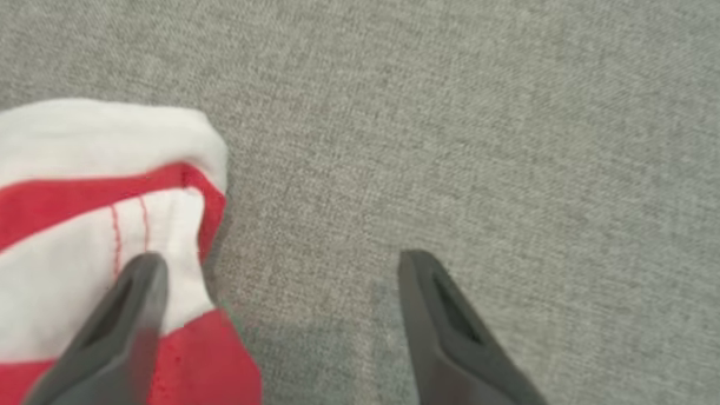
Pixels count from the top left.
Estimate the real-world distance between the surface at (x=106, y=403) and the surface at (x=54, y=53). Roughly is fine. Answer in a sentence. The direct distance between the surface at (x=106, y=403) and the surface at (x=54, y=53) works out to 10 cm.
i need the depth for the surface at (x=106, y=403)
Roughly is fine. Answer in a sentence. The surface at (x=106, y=403) is at a depth of 7 cm.
Looking at this photo, is the surface at (x=569, y=314) or the surface at (x=687, y=30) farther from where the picture was taken? Answer in a sentence. Of the surface at (x=569, y=314) and the surface at (x=687, y=30), the more distant from the viewpoint is the surface at (x=687, y=30).
How much distance separates the camera from the surface at (x=91, y=356)? Roughly is fine. Answer in a sentence. From the lens, the surface at (x=91, y=356) is about 8 cm away.
How far away does the surface at (x=553, y=125) sit from the point where this was shot? Roughly is fine. Answer in a sentence. Relative to the camera, the surface at (x=553, y=125) sits at a depth of 16 cm.
What's the straight distance from the surface at (x=91, y=356) over to the surface at (x=687, y=30)? Roughly is fine. Answer in a sentence. A string stretched from the surface at (x=91, y=356) to the surface at (x=687, y=30) would measure 17 cm.
